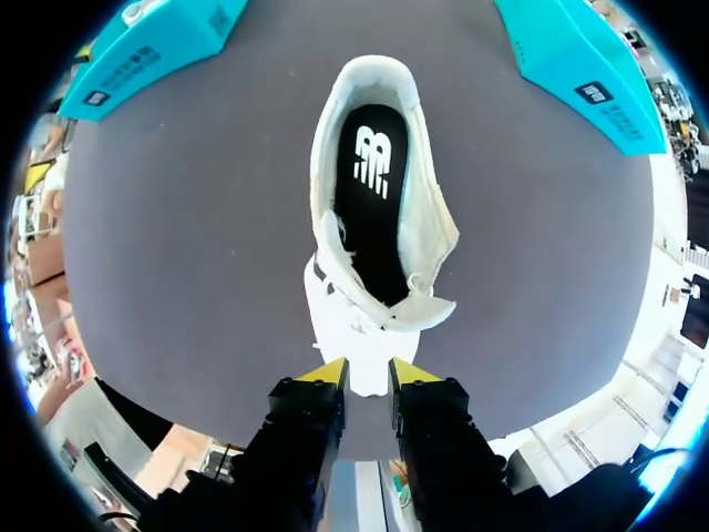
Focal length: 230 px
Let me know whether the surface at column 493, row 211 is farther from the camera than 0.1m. yes
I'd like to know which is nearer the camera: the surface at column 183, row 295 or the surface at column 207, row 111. the surface at column 207, row 111
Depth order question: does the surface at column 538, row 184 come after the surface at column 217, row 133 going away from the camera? yes
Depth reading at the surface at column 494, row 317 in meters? 0.265m
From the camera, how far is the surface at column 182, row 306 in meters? 0.232m
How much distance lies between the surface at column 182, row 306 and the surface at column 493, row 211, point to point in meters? 0.403m
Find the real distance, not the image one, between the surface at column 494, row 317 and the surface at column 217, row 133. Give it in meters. 0.402m
